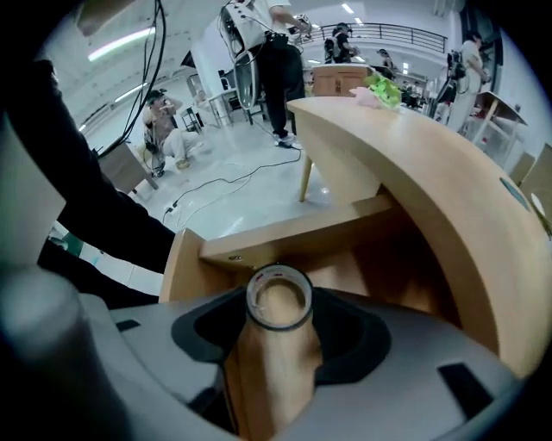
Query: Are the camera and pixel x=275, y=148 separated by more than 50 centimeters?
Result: Yes
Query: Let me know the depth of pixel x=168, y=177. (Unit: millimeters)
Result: 1312 millimeters
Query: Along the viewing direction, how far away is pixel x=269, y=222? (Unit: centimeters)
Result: 66.8 centimeters
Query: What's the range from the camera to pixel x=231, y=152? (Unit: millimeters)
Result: 1331 millimeters
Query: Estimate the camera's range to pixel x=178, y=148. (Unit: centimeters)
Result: 122.5 centimeters
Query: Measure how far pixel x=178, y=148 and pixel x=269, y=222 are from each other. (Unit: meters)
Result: 1.581 meters
